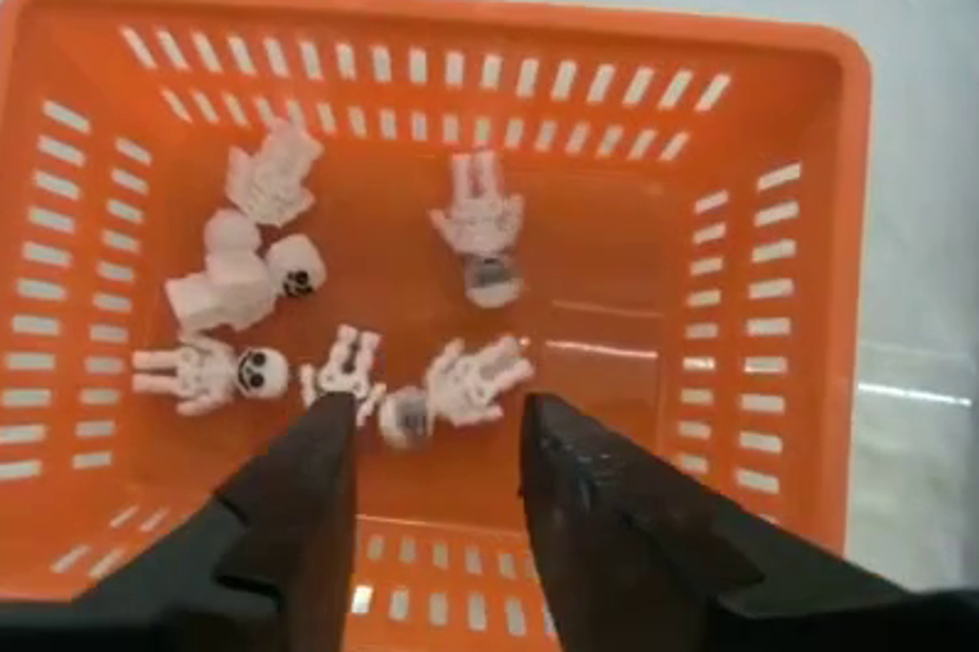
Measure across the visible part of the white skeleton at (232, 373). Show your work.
Real size ≈ 3.6 cm
Edges: (136, 373), (289, 373)
Apparent size = 289 - 136 = 153 px
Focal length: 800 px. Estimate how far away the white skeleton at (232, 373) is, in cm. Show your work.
Distance from the camera = focal length × real size / apparent size = 800 × 3.6 / 153 = 18.8 cm
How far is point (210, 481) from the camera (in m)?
0.186
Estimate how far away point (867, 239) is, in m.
0.184
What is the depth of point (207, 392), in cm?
18.1
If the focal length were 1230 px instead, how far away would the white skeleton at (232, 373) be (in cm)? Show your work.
Distance from the camera = focal length × real size / apparent size = 1230 × 3.6 / 153 = 28.9 cm
